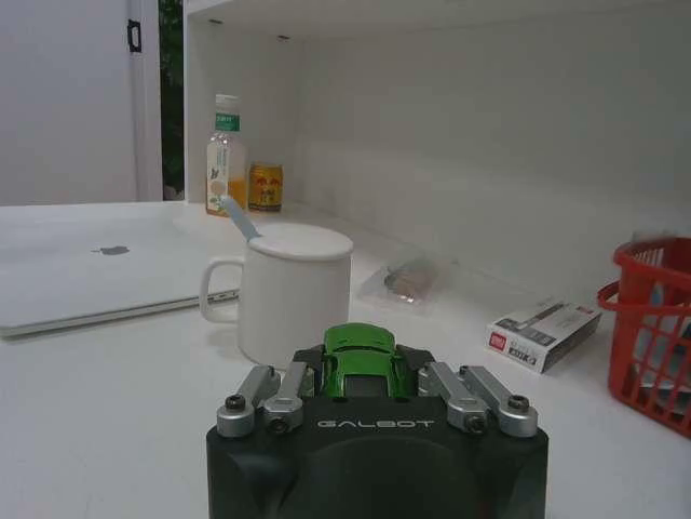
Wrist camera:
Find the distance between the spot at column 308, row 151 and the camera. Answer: 90.1 cm
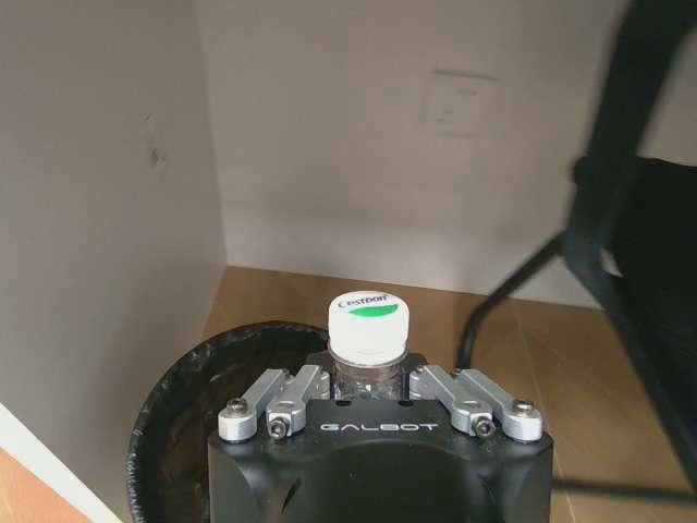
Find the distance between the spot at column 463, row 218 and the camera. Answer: 72.7 cm
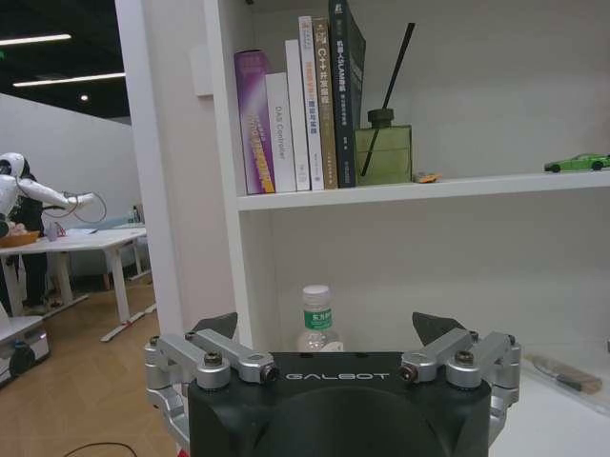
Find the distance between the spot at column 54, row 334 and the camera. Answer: 298.9 cm
